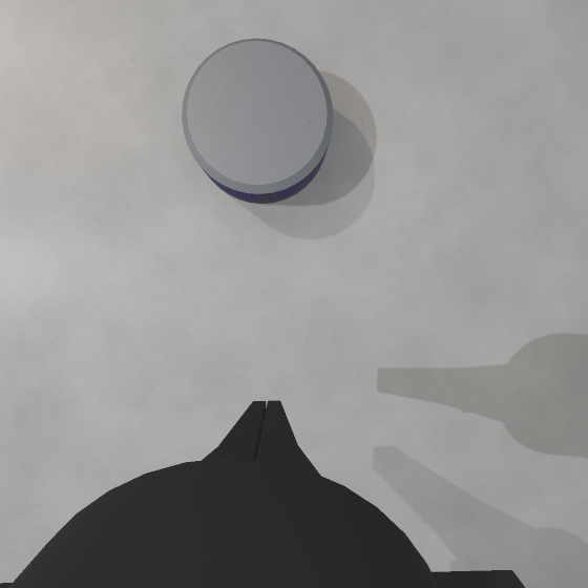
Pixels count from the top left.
the surface at (156, 408) minus the surface at (293, 56) depth: 2 inches
the can at (258, 120) distance from lens: 7 inches
line length the can at (258, 120) to the surface at (296, 362): 6 inches
